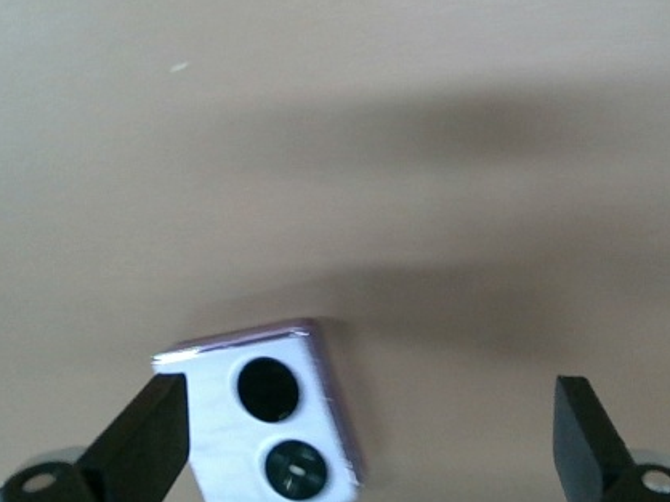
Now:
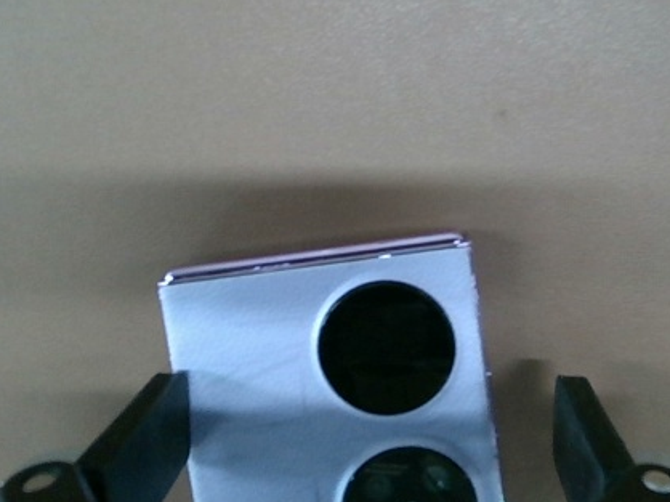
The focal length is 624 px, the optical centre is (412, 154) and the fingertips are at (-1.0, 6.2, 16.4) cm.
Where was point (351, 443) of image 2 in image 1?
[258, 437]
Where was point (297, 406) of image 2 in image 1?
[229, 420]
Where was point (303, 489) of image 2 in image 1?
[242, 461]
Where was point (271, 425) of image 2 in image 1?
[219, 430]
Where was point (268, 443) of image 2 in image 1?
[220, 438]
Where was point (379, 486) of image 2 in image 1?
[278, 458]
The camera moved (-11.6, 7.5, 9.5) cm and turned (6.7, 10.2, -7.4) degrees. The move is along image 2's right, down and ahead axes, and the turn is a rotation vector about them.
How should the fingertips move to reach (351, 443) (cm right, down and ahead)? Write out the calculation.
Same point in image 1: (258, 437)
Lens distortion: small
Corrected for the turn = (258, 437) rotated by (-6.7, -10.2, 7.4) degrees = (72, 521)
Parallax in x = 72 - 351 = -279 px
Pixels from centre = 72 - 412 = -340 px
Depth = (focal length · move right - pixels from centre · move ahead) / parallax = (624 · (-11.6) - (-340) · 9.5) / (-279) = (-7238.4 - (-3230)) / (-279) = -4008.4 / (-279) = 14.4 cm
Right of the camera = (x - centre x) · depth / focal length = (351 - 412) · 14.4 / 624 = -1.4 cm
Down from the camera = (y - centre y) · depth / focal length = (443 - 154) · 14.4 / 624 = 6.7 cm
Offset = (right, down, depth) - fingertips = (-1.4, 6.7, 14.4) - (-1.0, 6.2, 16.4) = (-0.4, 0.5, -2.0) cm
Between the fingers? yes
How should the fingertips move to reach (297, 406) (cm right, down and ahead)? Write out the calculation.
Same point in image 1: (229, 420)
Lens distortion: small
Corrected for the turn = (229, 420) rotated by (-6.7, -10.2, 7.4) degrees = (41, 499)
Parallax in x = 41 - 297 = -256 px
Pixels from centre = 41 - 412 = -371 px
Depth = (focal length · move right - pixels from centre · move ahead) / parallax = (624 · (-11.6) - (-371) · 9.5) / (-256) = (-7238.4 - (-3524.5)) / (-256) = -3713.9 / (-256) = 14.5 cm
Right of the camera = (x - centre x) · depth / focal length = (297 - 412) · 14.5 / 624 = -2.7 cm
Down from the camera = (y - centre y) · depth / focal length = (406 - 154) · 14.5 / 624 = 5.9 cm
Offset = (right, down, depth) - fingertips = (-2.7, 5.9, 14.5) - (-1.0, 6.2, 16.4) = (-1.7, -0.3, -1.9) cm
Between the fingers? yes
